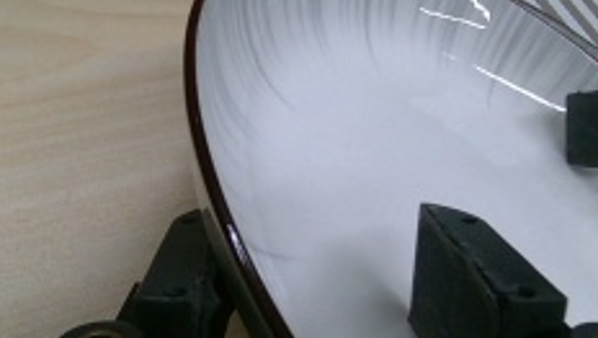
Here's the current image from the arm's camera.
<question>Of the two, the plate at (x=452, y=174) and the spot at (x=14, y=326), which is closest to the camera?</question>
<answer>the spot at (x=14, y=326)</answer>
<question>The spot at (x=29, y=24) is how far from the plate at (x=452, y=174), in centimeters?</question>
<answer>13.7 cm</answer>
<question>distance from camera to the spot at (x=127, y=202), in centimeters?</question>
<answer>14.7 cm</answer>
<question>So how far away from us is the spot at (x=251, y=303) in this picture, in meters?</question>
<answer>0.075 m</answer>
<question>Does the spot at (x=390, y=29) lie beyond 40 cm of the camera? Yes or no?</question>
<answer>no</answer>
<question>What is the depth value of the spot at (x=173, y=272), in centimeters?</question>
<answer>7.8 cm</answer>
